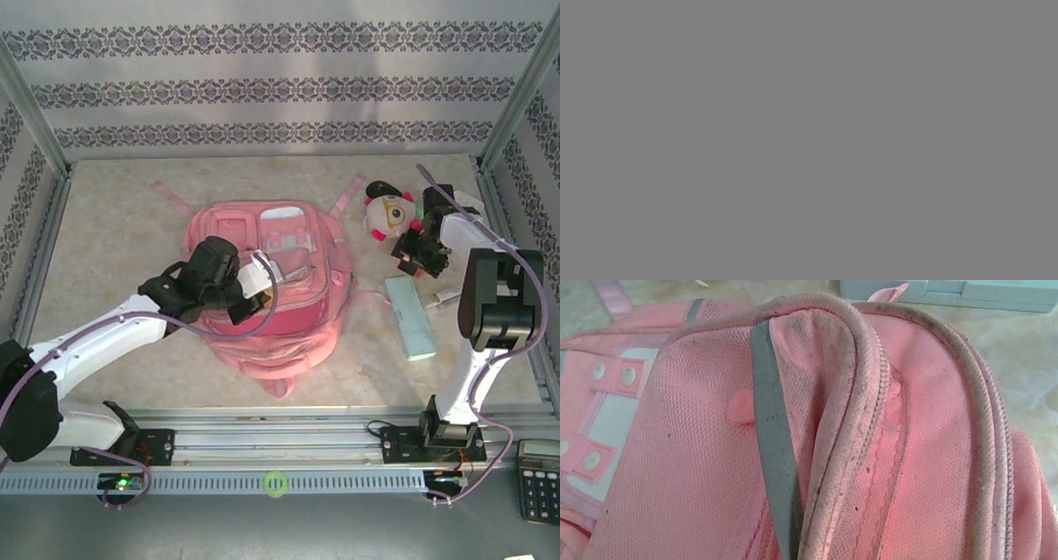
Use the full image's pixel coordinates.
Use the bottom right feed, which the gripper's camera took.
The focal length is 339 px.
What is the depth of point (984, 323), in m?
0.30
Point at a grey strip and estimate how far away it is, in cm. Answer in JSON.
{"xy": [774, 453], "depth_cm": 11.0}
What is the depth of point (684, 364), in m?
0.18
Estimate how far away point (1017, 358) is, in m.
0.28
